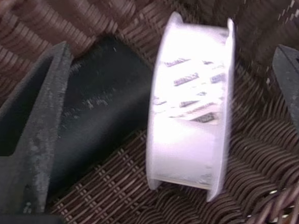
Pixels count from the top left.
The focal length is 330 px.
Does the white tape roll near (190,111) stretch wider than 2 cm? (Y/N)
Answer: Y
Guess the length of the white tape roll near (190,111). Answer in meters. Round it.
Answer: 0.09 m
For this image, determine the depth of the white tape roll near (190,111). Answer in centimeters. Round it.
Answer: 16 cm
